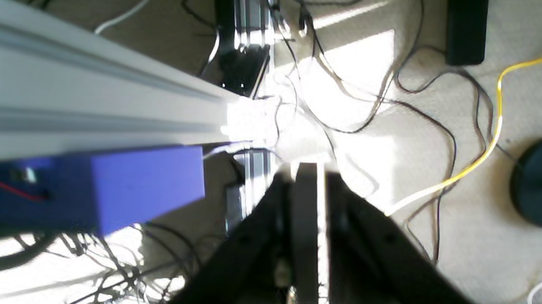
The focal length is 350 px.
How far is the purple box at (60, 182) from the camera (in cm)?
17.0
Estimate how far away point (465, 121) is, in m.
0.807
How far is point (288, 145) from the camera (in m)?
0.816
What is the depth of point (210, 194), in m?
0.842
